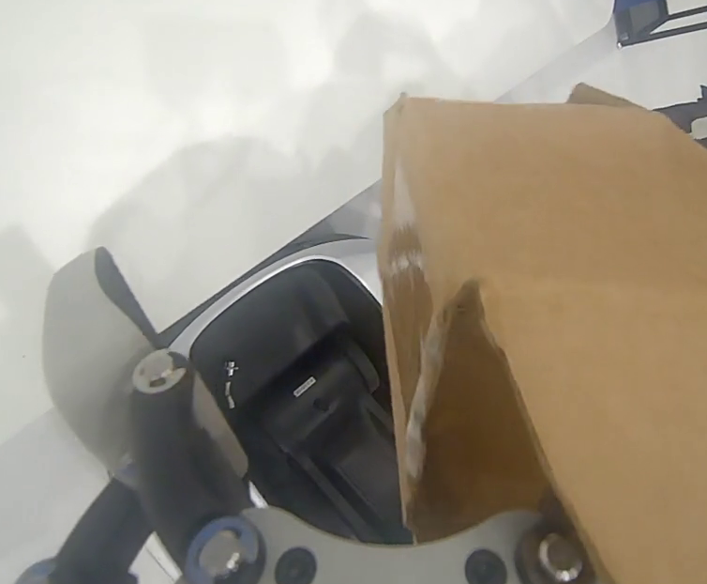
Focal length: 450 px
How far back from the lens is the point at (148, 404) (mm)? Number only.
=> 80
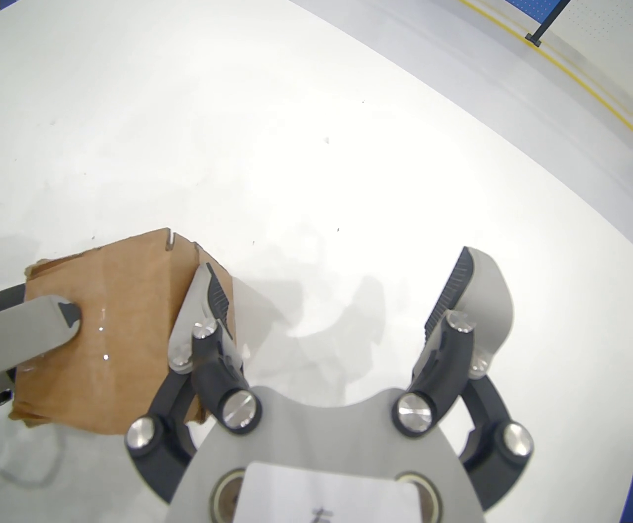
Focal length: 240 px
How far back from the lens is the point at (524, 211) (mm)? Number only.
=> 273
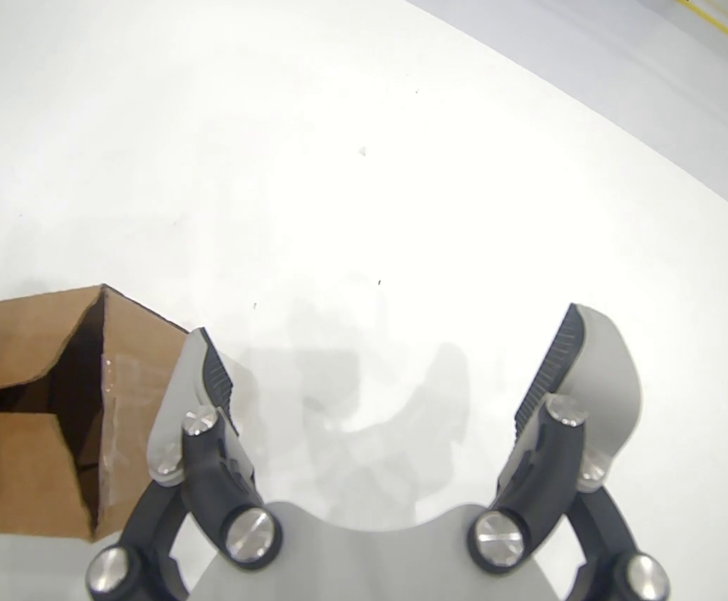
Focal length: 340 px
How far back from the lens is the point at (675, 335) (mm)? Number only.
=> 226
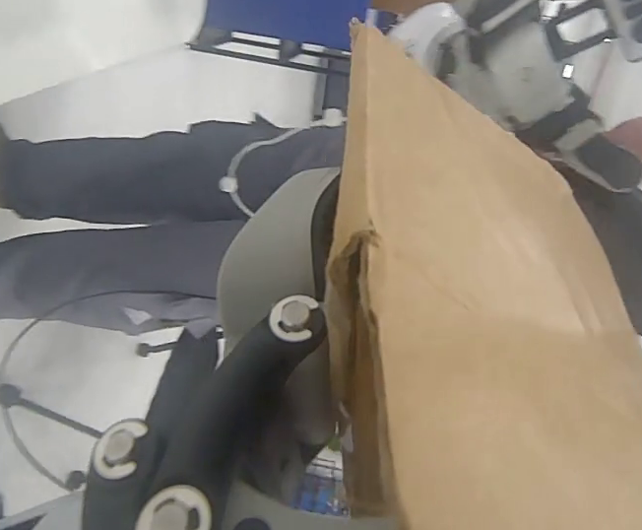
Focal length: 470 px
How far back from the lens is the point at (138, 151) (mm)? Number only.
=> 953
